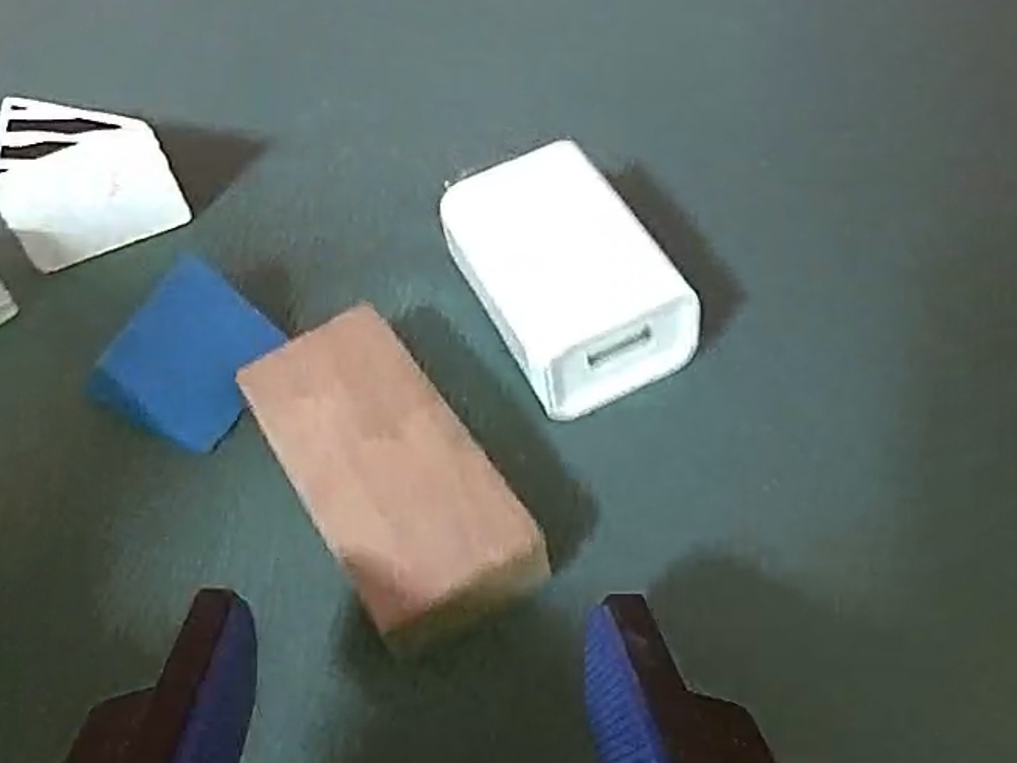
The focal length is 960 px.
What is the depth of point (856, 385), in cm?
15.3
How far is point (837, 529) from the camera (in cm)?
13.8
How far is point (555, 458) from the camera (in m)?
0.159
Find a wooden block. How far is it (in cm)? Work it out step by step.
Position in the image: (397, 489)
Endpoints: (314, 523), (467, 431)
Size in pixels = √((467 − 314)² + (523 − 431)²) = 179 px
Real size ≈ 2.7 cm
Depth = focal length × real size ÷ size in pixels = 960 × 2.7 ÷ 179 = 14.5 cm
